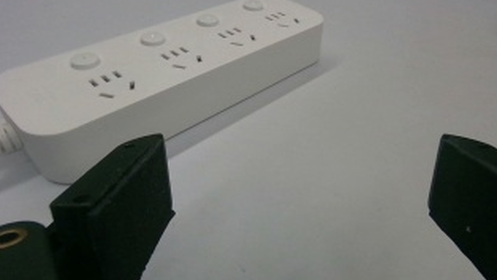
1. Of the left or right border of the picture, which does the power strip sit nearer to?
Left
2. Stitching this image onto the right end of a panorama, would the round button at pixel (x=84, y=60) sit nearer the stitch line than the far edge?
Yes
